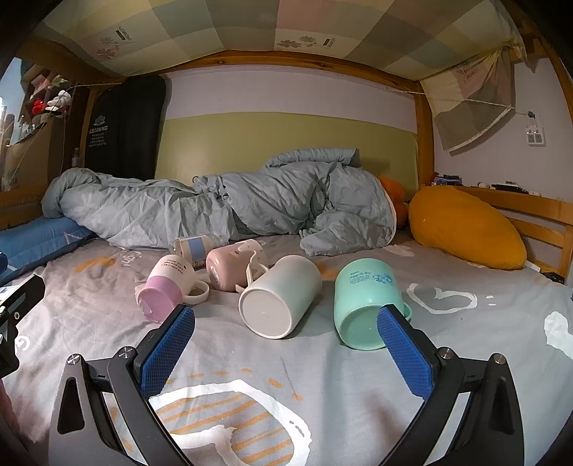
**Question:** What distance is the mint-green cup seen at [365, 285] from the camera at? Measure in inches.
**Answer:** 8.9 in.

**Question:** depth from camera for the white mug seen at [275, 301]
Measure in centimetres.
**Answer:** 23.8 cm.

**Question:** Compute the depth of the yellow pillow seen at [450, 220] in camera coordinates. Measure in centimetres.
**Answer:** 55.6 cm.

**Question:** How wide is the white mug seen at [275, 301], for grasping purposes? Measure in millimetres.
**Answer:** 70 mm.

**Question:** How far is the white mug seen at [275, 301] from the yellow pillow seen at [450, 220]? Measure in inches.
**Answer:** 25.0 in.

